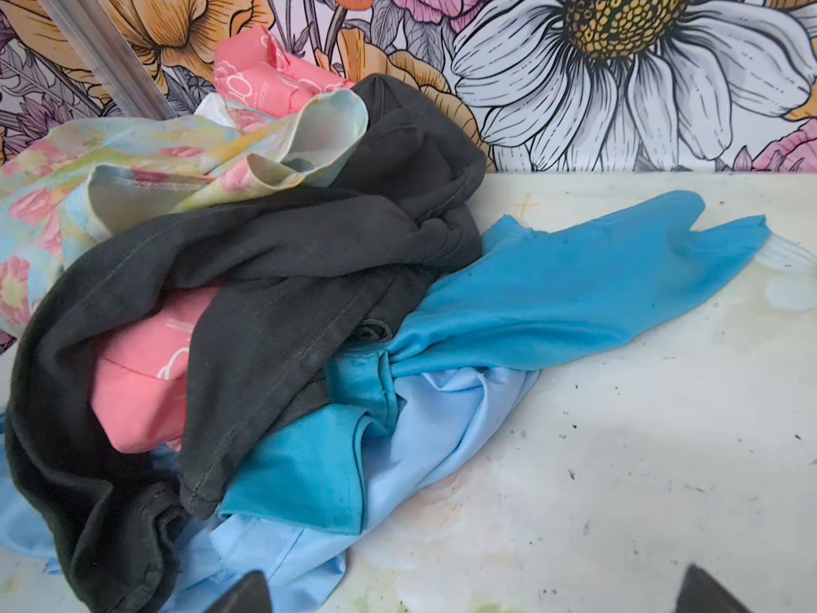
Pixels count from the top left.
What lateral direction should the gripper take to approach the black garment @ x=323, y=261?
Left.
In the photo, does the cloth @ x=145, y=351 lie right or left of the black garment @ x=323, y=261?
Left.
Reply with right or left: which side of the black garment @ x=323, y=261 is the teal garment @ x=557, y=297 on in the image?
Right.
